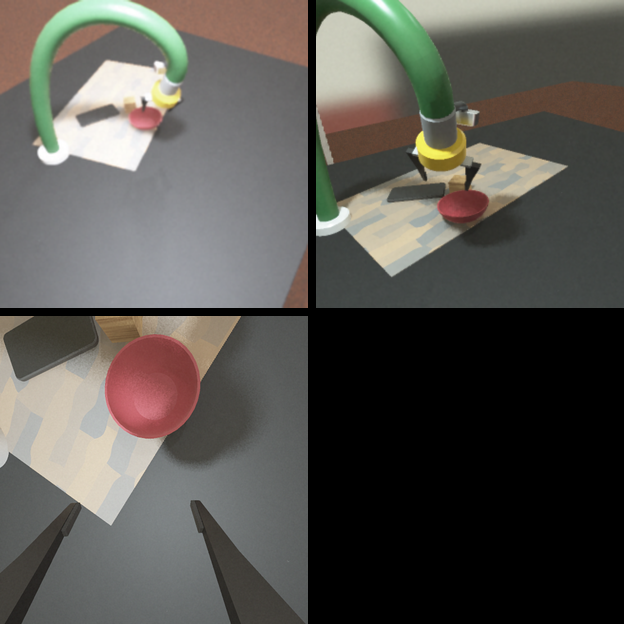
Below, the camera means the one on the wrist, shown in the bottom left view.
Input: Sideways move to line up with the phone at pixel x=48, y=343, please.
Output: Close to 136 millimetres to the left.
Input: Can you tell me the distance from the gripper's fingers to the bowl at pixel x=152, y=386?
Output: The fingertips are 176 millimetres from the bowl at pixel x=152, y=386.
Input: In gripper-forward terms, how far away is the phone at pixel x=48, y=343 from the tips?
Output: The phone at pixel x=48, y=343: 221 millimetres.
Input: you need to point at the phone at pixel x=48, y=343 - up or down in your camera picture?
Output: Move the hand up.
